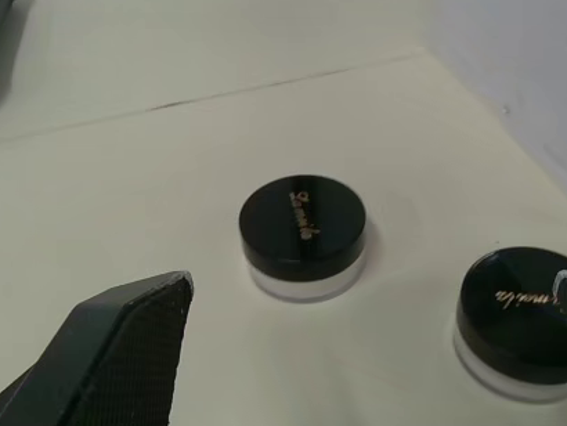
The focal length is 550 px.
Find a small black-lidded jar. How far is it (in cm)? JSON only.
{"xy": [510, 332], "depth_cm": 17.7}
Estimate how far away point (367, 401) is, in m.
0.19
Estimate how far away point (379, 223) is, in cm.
24.9
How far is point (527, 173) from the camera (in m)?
0.27
